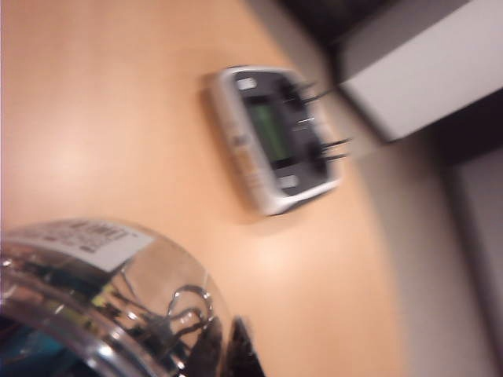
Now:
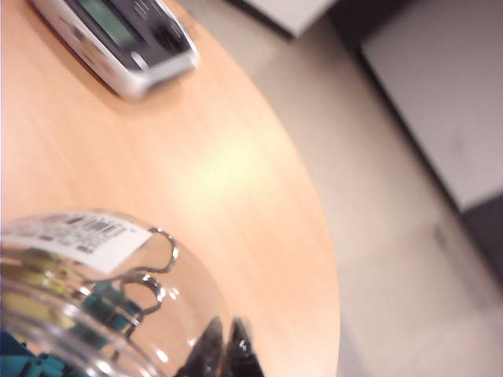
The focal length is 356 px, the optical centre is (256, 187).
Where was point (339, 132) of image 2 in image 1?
[413, 252]
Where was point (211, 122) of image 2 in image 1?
[326, 251]
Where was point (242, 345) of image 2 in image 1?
on the gripper
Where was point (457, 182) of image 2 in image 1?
out of view
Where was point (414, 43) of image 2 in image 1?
out of view
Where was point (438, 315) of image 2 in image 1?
out of view
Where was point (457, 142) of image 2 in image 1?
out of view
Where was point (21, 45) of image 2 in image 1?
[184, 143]
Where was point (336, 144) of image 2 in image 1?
[408, 265]
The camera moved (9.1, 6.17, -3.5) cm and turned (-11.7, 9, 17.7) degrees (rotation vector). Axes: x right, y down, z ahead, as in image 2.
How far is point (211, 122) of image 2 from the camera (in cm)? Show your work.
Same point in image 1: (326, 251)
Lens distortion: small
Without the rotation = (326, 251) rotated by (11.7, -9, -17.7) degrees = (274, 163)
Shift in x = 274 - 211 = 63 px
Pixels from centre = 274 - 256 = 18 px
Depth = (focal length * move right - pixels from centre * move ahead) / shift = (356 * 9.1 - 18 * (-3.5)) / 63 = (3239.6 - (-63)) / 63 = 3302.6 / 63 = 52.4 cm
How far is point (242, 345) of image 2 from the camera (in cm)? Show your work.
Same point in image 1: it moves with the camera, so can't triangulate
Depth by eye ~ 8.4 cm
